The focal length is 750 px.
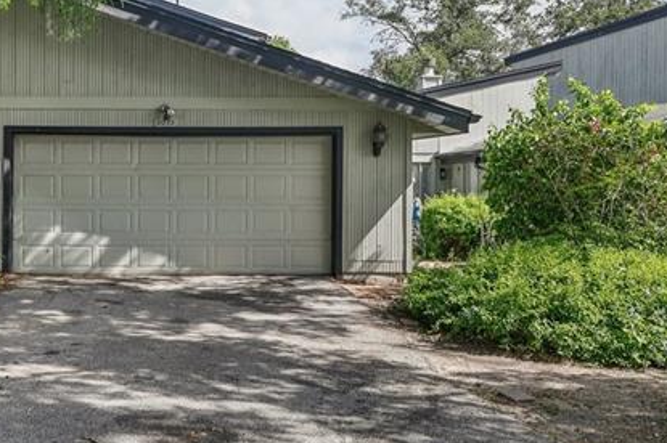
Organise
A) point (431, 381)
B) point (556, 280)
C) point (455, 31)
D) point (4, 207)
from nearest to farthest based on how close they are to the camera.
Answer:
1. point (431, 381)
2. point (556, 280)
3. point (4, 207)
4. point (455, 31)

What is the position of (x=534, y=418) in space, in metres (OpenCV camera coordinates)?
(1.17, 1.21, 5.13)

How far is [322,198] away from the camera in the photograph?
425 inches

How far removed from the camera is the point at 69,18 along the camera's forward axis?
29.1ft

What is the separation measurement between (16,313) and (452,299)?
172 inches

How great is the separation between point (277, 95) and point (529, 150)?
3416 millimetres

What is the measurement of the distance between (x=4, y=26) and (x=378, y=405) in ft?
25.3

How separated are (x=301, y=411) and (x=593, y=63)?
792 inches

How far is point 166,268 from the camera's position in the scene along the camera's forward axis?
1034cm

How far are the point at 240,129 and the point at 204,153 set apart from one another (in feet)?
1.97

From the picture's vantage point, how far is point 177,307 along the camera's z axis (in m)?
8.23

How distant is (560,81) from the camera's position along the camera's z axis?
2378 centimetres

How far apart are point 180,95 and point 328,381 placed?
5786 millimetres

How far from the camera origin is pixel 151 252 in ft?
33.8

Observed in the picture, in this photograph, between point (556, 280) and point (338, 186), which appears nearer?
point (556, 280)

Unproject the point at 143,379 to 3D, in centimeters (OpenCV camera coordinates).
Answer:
(-140, 116, 539)

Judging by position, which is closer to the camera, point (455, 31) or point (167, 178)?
point (167, 178)

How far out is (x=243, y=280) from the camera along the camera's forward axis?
33.8 feet

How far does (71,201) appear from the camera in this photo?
33.1 feet

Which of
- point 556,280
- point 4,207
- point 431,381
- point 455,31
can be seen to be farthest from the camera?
point 455,31

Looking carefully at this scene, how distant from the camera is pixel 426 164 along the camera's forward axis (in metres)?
20.7

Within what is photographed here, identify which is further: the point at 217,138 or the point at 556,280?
the point at 217,138

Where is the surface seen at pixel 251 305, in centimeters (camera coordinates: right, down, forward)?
(-98, 95, 858)
